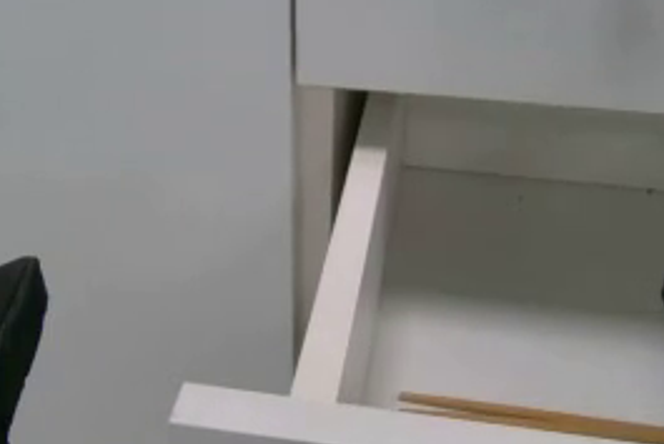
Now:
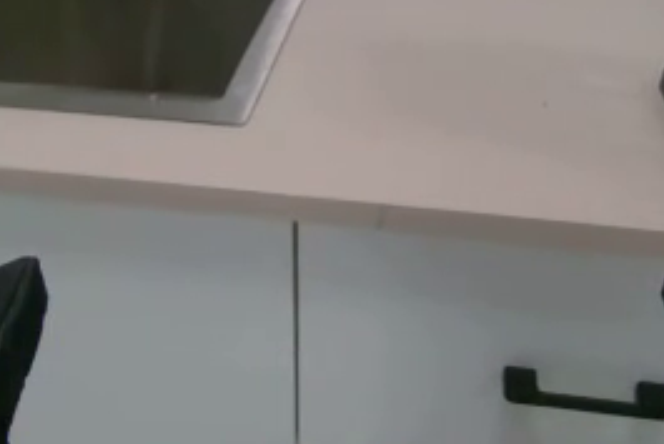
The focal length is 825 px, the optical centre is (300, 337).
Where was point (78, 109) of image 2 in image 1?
out of view
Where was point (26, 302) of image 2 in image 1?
on the gripper
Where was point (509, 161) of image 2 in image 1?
out of view
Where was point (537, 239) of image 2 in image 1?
out of view
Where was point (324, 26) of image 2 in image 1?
out of view
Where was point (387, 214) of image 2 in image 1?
out of view
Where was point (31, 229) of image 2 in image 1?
out of view
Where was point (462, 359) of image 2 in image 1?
out of view
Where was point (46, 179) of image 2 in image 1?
out of view
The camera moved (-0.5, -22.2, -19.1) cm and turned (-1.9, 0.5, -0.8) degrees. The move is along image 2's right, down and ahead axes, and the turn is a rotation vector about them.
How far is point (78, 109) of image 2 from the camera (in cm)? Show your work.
In image 1: out of view, so can't triangulate
Depth by eye ≈ 50.1 cm
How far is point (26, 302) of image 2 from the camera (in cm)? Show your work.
In image 1: it moves with the camera, so can't triangulate
Depth by eye ≈ 12.1 cm
